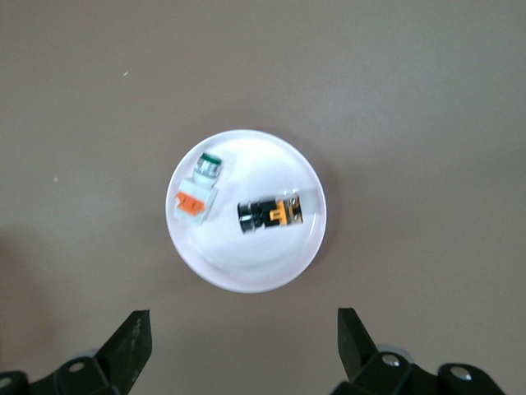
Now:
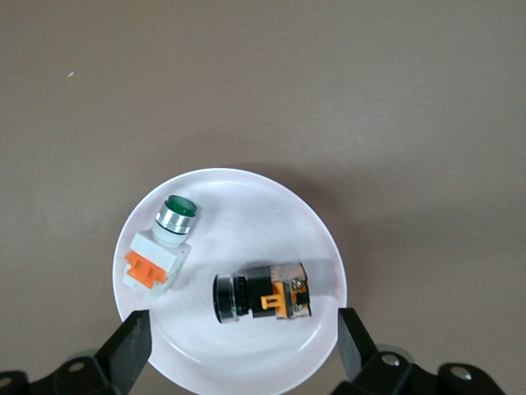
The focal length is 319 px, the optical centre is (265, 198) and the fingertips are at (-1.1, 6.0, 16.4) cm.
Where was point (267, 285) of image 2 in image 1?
[273, 204]
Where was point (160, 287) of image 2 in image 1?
[200, 216]
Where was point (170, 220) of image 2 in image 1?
[205, 169]
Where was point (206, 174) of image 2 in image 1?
[228, 135]
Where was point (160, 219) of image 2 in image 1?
[198, 168]
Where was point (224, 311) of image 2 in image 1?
[246, 224]
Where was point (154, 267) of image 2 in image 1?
[196, 201]
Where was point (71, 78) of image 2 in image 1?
[126, 76]
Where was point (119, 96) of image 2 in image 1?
[162, 86]
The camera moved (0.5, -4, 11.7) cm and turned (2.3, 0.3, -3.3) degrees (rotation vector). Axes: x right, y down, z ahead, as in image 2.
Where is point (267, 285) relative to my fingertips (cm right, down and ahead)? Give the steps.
Match in image 1: (273, 204)
Lens distortion: small
Corrected for the turn = (273, 204) rotated by (-2.3, -0.3, 3.3) degrees = (271, 217)
Parallax in y = 217 − 285 = -68 px
Pixels from centre = 217 − 198 = 19 px
Depth = (focal length × move down − pixels from centre × move ahead) ÷ parallax = (319 × (-4) − 19 × 11.7) ÷ (-68) = (-1276 − 222.3) ÷ (-68) = -1498.3 ÷ (-68) = 22.0 cm
Right of the camera = (x − centre x) × depth ÷ focal length = (267 − 265) × 22.0 ÷ 319 = 0.1 cm
Down from the camera = (y − centre y) × depth ÷ focal length = (285 − 198) × 22.0 ÷ 319 = 6.0 cm
Offset = (right, down, depth) − fingertips = (0.1, 6.0, 22.0) − (-1.1, 6.0, 16.4) = (1.2, 0.0, 5.6) cm
Between the fingers? no
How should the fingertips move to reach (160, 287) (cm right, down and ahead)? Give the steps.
Match in image 1: (200, 216)
Lens distortion: small
Corrected for the turn = (200, 216) rotated by (-2.3, -0.3, 3.3) degrees = (197, 225)
Parallax in y = 225 − 287 = -62 px
Pixels from centre = 225 − 198 = 27 px
Depth = (focal length × move down − pixels from centre × move ahead) ÷ parallax = (319 × (-4) − 27 × 11.7) ÷ (-62) = (-1276 − 315.9) ÷ (-62) = -1591.9 ÷ (-62) = 25.7 cm
Right of the camera = (x − centre x) × depth ÷ focal length = (160 − 265) × 25.7 ÷ 319 = -8.5 cm
Down from the camera = (y − centre y) × depth ÷ focal length = (287 − 198) × 25.7 ÷ 319 = 7.2 cm
Offset = (right, down, depth) − fingertips = (-8.5, 7.2, 25.7) − (-1.1, 6.0, 16.4) = (-7.4, 1.2, 9.3) cm
Between the fingers? no
